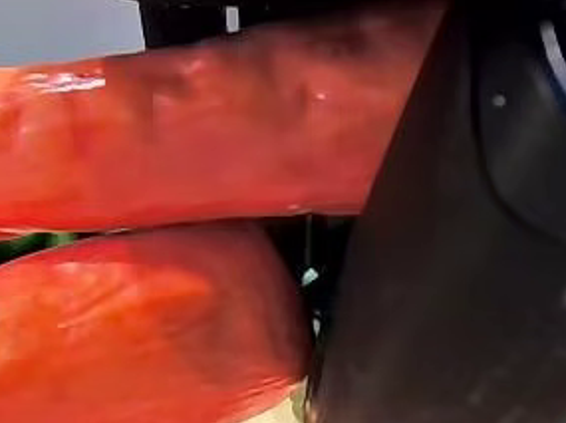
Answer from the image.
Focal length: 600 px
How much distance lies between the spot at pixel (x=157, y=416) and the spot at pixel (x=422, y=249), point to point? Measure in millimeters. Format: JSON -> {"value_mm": 38}
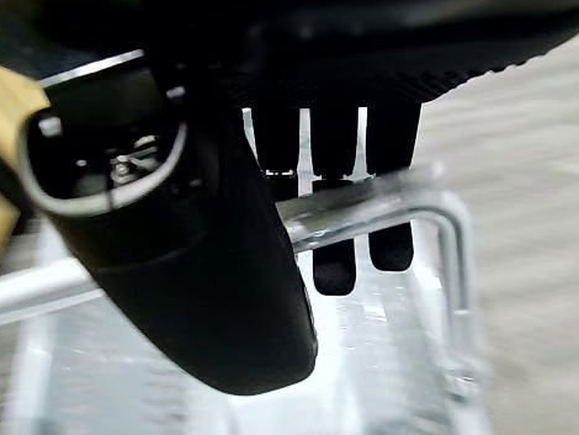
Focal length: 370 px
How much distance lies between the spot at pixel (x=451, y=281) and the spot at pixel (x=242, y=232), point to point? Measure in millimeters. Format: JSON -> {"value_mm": 125}
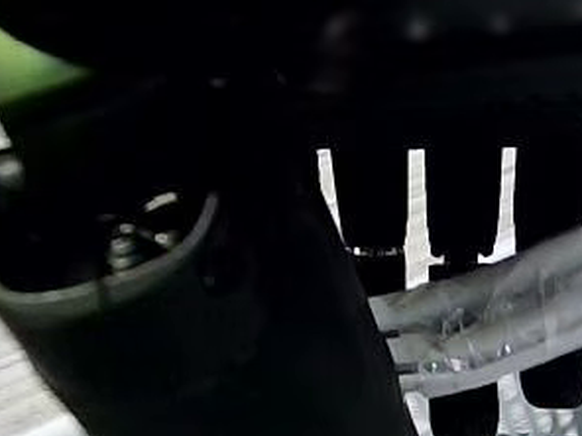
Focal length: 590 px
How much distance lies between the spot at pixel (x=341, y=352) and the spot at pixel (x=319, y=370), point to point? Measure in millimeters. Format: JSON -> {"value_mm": 3}
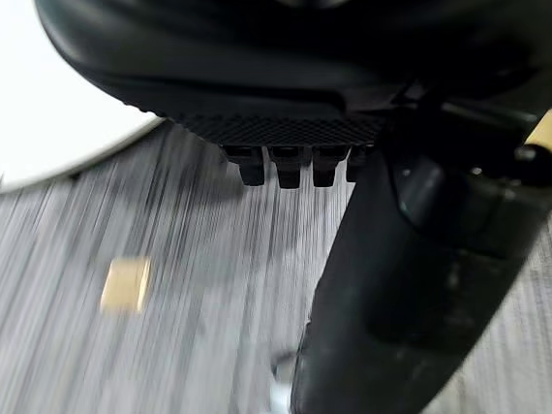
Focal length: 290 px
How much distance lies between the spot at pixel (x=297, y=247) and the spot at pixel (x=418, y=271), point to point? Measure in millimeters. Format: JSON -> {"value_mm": 620}
